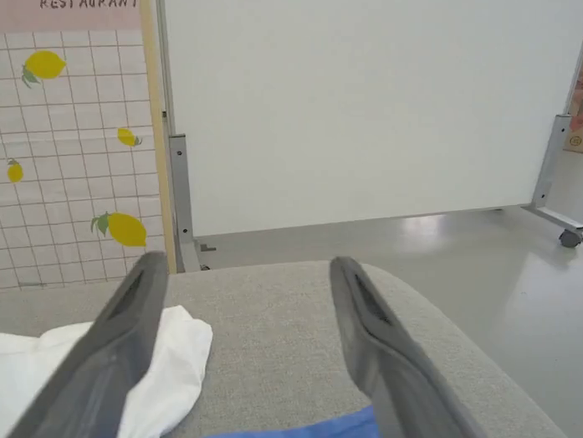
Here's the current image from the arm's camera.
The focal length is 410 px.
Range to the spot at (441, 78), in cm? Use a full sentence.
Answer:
The range from the camera to the spot at (441, 78) is 114.0 centimetres.
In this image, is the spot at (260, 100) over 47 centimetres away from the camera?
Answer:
Yes
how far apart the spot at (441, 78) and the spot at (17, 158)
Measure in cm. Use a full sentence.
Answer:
The spot at (17, 158) lies at a distance from the spot at (441, 78) of about 103.6 centimetres.
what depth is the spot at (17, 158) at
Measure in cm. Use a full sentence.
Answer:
The distance from the camera to the spot at (17, 158) is 74.3 centimetres.
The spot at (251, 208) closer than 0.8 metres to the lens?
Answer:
No
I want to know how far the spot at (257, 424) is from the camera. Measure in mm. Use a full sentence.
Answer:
Measured from the camera, the spot at (257, 424) is 273 millimetres away.
